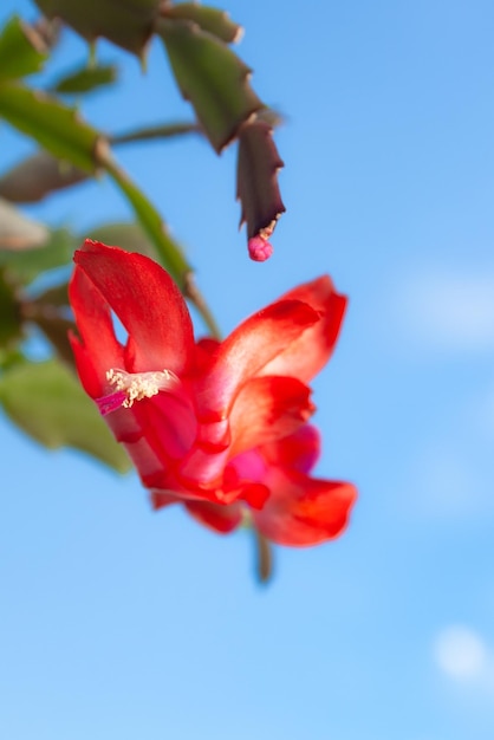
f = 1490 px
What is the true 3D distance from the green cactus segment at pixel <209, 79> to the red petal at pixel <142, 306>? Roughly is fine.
7 centimetres
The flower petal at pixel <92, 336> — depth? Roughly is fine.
26 centimetres
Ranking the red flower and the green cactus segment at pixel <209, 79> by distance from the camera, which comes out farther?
the green cactus segment
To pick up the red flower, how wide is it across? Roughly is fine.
5 centimetres
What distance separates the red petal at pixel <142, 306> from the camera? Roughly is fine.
24 centimetres
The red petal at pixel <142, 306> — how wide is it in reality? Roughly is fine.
1 centimetre
